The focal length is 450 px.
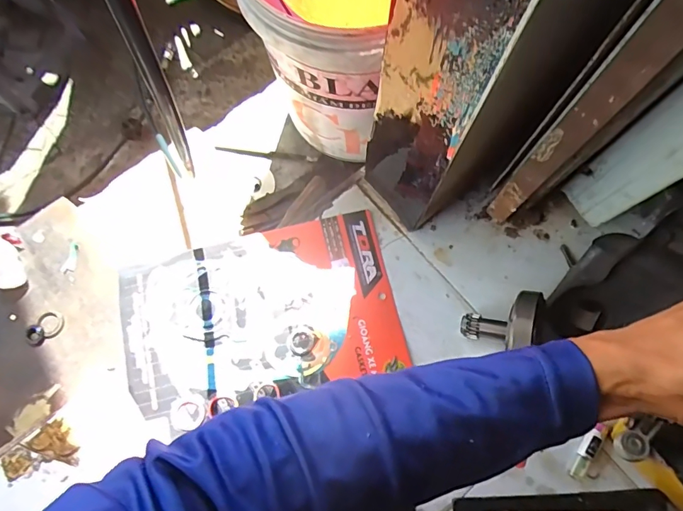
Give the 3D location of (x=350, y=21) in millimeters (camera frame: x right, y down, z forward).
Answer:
(11, -286, 551)

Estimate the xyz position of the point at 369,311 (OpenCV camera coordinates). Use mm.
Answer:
(38, 75, 609)

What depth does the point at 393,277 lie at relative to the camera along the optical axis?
0.63m

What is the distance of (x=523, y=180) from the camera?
0.50 m

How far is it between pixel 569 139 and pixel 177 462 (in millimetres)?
394

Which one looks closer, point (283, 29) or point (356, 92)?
point (283, 29)

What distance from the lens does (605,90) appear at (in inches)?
13.14

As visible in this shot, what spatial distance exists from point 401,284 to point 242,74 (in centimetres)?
82.4

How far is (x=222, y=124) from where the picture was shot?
869mm

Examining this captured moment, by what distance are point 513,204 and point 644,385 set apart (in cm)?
36.2

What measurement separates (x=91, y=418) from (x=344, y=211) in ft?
1.42

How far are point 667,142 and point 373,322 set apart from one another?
0.38 meters

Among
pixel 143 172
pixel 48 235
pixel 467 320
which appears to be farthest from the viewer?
pixel 143 172

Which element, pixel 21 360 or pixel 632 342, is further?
pixel 21 360

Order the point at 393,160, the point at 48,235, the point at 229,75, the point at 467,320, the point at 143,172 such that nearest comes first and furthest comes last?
the point at 467,320
the point at 393,160
the point at 48,235
the point at 143,172
the point at 229,75

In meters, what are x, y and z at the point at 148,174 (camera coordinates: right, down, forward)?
(-0.347, -0.145, 0.812)

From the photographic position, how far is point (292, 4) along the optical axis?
57.0 cm

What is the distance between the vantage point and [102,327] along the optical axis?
698 millimetres

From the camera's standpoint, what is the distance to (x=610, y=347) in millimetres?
228

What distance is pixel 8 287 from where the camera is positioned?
2.371ft

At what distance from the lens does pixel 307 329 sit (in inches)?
23.72

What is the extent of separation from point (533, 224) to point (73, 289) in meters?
0.71
